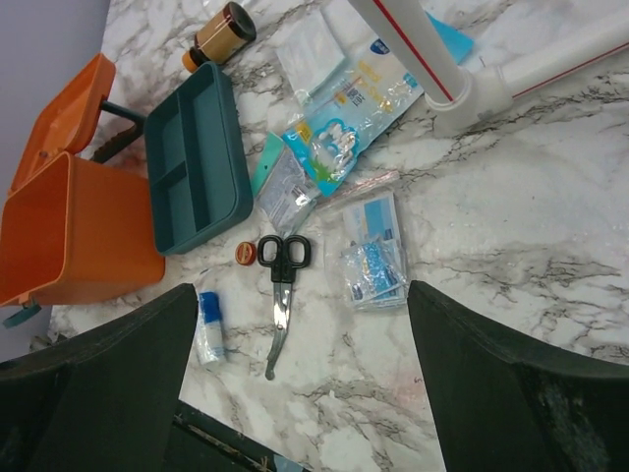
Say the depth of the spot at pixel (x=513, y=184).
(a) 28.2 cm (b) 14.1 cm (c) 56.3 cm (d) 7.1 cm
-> a
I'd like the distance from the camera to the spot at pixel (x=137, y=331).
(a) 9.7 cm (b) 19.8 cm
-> a
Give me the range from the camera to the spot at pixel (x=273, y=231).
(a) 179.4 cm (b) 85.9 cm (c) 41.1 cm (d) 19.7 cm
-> c
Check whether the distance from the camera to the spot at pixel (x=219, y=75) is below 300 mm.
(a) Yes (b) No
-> b
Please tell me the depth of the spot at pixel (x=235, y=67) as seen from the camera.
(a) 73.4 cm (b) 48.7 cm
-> b
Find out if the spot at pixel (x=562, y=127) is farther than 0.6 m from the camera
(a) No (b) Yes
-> a
